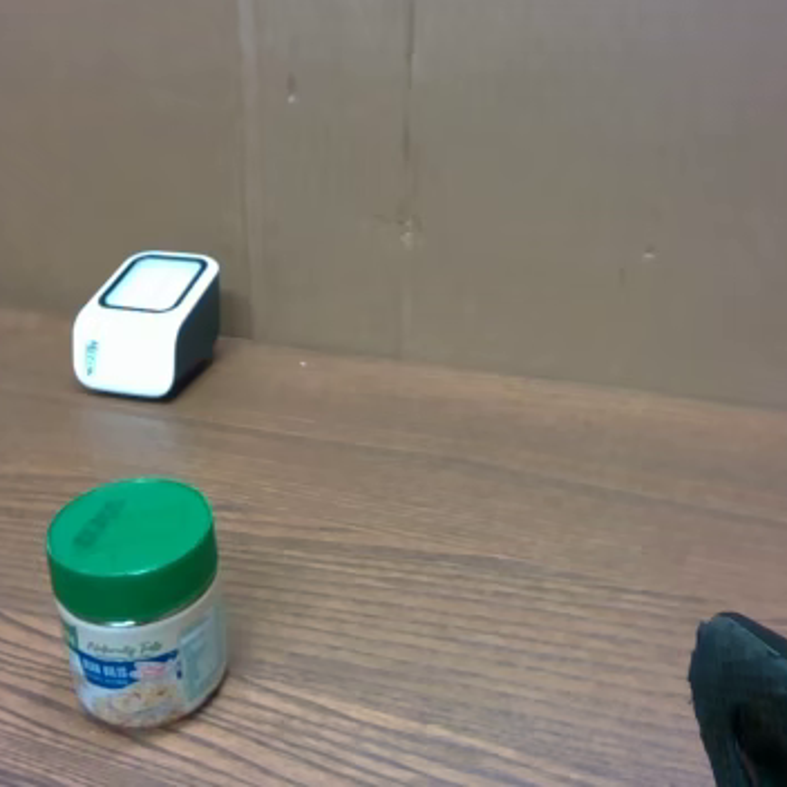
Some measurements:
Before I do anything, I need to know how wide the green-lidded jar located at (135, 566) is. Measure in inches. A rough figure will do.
I'd say 2 in.
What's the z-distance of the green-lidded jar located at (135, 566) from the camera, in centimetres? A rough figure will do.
Around 27 cm.
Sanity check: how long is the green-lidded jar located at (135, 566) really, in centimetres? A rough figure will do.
It comes to about 10 cm.
